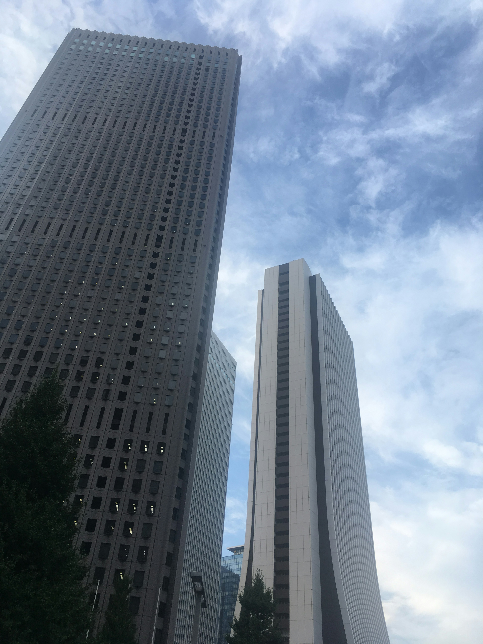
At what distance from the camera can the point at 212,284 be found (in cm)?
7706

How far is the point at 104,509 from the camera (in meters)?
54.8

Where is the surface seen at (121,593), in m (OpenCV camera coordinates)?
(-10.25, 23.14, 42.75)

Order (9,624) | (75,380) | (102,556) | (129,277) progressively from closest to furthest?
(9,624) < (102,556) < (75,380) < (129,277)

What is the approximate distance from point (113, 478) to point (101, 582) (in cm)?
1050

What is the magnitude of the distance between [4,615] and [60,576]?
121 inches

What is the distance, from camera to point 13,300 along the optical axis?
69.4 metres

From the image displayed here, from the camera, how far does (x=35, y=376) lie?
62469 mm

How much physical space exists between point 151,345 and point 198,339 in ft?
22.3

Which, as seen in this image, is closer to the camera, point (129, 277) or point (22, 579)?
point (22, 579)

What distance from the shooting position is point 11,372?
62438 mm

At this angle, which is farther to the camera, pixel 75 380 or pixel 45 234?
pixel 45 234

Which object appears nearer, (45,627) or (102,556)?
(45,627)

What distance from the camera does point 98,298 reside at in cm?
7169

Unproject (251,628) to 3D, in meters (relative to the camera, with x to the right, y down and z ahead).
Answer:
(1.00, 30.79, 50.38)

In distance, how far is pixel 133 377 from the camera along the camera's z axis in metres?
64.9

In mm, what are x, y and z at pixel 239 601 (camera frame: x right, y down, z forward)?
(-265, 31753, 57094)

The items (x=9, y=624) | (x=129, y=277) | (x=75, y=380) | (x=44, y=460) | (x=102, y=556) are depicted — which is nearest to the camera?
(x=9, y=624)

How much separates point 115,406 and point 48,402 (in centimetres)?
3621

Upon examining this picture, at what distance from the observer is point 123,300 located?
7206 cm

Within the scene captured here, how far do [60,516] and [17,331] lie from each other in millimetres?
48749

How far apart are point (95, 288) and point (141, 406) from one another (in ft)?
66.4

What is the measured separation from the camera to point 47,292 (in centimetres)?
7106
